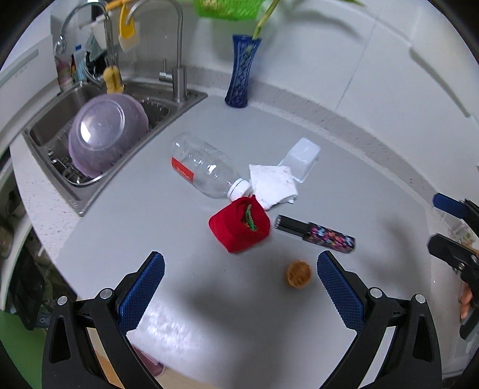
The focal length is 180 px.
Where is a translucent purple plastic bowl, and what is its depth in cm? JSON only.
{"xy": [104, 134], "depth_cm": 26.0}
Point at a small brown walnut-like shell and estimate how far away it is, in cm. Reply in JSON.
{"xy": [299, 274], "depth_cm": 20.7}
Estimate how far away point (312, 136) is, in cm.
38.2
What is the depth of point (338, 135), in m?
0.395
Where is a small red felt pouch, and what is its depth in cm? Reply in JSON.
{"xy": [239, 224], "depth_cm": 17.9}
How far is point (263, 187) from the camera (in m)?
0.255
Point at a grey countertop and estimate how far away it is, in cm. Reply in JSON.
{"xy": [209, 299], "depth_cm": 18.8}
